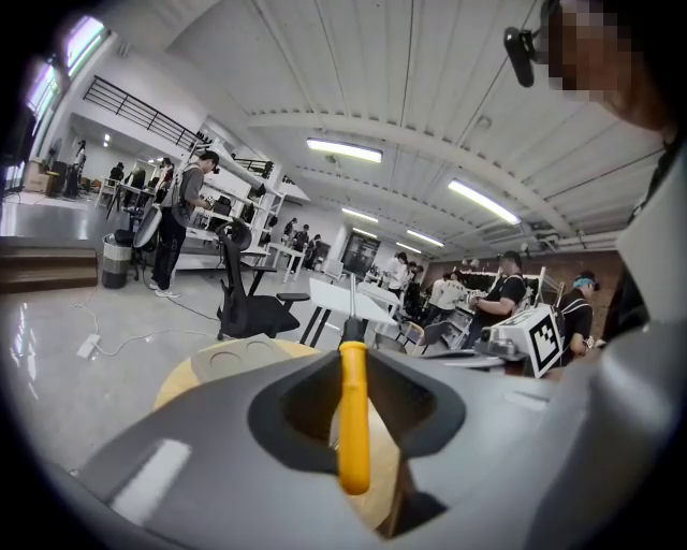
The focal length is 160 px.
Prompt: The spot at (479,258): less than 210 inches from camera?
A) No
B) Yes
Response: B

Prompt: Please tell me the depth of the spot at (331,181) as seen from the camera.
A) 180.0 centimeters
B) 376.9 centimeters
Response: B

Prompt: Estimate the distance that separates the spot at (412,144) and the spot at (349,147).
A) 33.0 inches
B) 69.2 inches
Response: A

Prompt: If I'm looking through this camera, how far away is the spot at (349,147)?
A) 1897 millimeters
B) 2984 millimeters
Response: A

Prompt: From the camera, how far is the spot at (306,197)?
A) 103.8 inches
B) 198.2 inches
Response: B

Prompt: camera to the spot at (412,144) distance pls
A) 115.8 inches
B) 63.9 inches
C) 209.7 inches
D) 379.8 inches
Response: B

